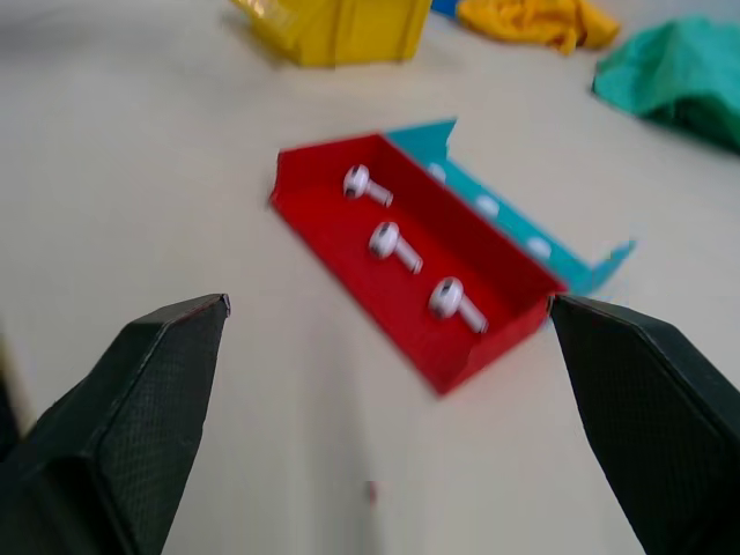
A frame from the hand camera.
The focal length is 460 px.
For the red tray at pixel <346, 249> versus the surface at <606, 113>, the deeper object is the surface at <606, 113>.
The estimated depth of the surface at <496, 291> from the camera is 24 centimeters.
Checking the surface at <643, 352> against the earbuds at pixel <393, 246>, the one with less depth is the surface at <643, 352>.
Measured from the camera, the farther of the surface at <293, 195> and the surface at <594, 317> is the surface at <293, 195>.
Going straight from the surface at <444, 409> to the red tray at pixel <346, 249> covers 10 centimeters.
